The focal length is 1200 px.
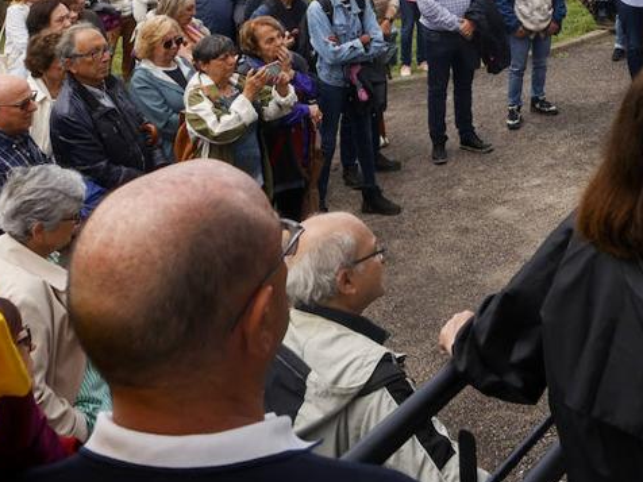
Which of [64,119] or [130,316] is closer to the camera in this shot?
[130,316]

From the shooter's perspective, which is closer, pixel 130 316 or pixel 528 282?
pixel 130 316

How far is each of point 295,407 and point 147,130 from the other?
4194mm

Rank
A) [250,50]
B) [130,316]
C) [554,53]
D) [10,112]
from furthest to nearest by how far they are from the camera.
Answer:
[554,53]
[250,50]
[10,112]
[130,316]

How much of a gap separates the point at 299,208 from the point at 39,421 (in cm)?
610

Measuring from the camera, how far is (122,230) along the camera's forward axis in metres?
1.50

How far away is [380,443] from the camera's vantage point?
6.96ft

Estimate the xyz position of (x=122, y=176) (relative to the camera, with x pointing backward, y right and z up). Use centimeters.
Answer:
(-629, -102, 34)

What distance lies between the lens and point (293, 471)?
1.42 metres

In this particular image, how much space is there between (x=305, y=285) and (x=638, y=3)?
8.00 meters

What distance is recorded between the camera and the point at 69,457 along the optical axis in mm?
1575

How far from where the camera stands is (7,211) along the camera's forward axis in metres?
4.34

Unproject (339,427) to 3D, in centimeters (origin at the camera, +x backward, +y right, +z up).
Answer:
(-290, 5, -45)

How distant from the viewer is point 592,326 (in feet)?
6.64

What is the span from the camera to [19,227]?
4.34m

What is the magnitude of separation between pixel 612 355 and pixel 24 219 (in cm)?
281

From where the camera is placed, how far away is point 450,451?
9.65ft

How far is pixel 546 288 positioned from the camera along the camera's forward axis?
2.23 m

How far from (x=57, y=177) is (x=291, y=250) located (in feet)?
4.90

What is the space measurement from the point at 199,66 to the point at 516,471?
10.0 feet

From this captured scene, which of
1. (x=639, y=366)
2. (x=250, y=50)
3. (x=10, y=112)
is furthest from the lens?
(x=250, y=50)

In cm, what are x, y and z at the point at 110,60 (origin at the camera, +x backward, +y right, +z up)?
(-624, -108, 93)

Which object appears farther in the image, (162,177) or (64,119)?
(64,119)
